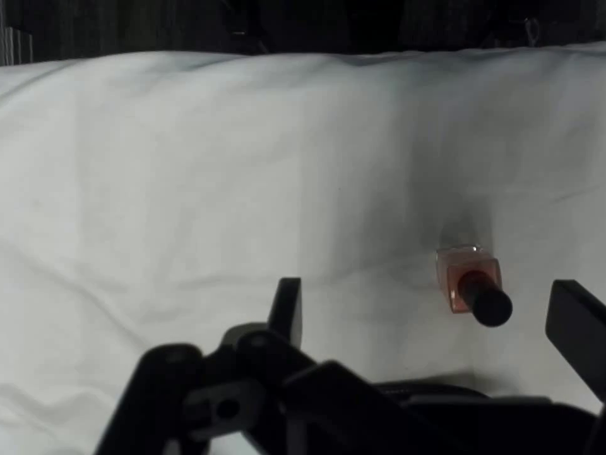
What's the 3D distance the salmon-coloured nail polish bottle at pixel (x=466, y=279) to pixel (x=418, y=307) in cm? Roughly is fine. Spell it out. Six centimetres.
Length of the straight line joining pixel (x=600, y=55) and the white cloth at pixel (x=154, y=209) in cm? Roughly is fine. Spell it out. Twenty-eight centimetres.
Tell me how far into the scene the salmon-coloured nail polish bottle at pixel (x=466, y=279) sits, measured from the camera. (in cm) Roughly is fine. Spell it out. Twenty-two centimetres.
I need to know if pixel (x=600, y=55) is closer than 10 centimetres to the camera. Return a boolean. False
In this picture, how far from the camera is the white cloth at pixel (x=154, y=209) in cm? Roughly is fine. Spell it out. Thirty centimetres.
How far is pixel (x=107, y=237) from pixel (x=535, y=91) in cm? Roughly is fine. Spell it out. Twenty-eight centimetres.
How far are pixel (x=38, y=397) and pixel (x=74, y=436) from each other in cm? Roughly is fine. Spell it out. Four centimetres.
